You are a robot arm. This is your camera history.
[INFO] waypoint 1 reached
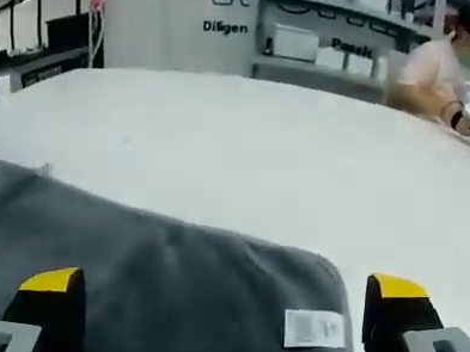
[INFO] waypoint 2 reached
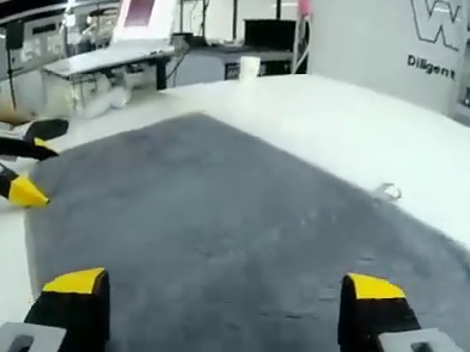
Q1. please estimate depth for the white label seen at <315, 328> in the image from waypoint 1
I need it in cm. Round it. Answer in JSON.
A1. {"result_cm": 16}

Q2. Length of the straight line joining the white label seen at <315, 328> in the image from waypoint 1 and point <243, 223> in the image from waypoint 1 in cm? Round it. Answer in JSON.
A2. {"result_cm": 13}

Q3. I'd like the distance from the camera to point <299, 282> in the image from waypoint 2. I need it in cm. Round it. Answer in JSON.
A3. {"result_cm": 12}

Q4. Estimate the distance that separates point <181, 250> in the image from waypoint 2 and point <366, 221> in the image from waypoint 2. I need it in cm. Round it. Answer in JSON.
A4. {"result_cm": 12}

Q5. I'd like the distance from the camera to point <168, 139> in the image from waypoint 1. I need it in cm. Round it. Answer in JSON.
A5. {"result_cm": 41}

